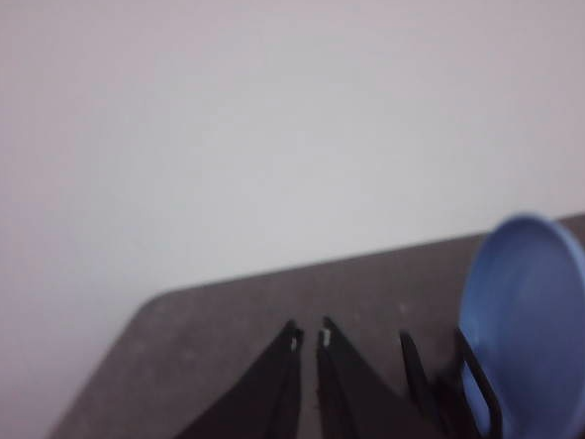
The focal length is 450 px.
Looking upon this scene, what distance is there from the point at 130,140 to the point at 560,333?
2.187 feet

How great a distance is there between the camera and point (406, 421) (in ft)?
0.25

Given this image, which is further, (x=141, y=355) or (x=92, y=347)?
(x=92, y=347)

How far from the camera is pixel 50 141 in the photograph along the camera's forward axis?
0.76m

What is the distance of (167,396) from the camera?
1.835 feet

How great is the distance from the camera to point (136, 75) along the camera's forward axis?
0.72 metres

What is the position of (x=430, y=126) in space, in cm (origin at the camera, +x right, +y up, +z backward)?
(22.0, 14.9, -71.6)

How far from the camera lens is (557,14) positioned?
64.9 centimetres

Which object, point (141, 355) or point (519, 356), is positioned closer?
point (519, 356)

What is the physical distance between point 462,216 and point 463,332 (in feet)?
1.17

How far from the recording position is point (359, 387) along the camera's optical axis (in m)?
0.09

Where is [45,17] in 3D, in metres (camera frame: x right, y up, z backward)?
(-0.374, 0.306, -0.701)

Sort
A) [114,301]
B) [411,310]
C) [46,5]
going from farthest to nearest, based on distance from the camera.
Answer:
1. [114,301]
2. [46,5]
3. [411,310]

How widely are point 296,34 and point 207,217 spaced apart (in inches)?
13.16

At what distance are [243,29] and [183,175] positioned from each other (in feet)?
0.83

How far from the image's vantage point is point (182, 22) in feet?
2.27

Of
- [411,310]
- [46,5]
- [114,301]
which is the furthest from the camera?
[114,301]

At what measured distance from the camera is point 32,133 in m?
0.76

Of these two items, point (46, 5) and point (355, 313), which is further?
point (46, 5)

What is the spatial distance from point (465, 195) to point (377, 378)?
0.72 metres

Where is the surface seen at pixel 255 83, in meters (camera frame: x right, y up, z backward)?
(-0.057, 0.213, -0.713)

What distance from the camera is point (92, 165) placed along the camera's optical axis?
0.77 m

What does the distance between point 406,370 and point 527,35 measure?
1.752ft
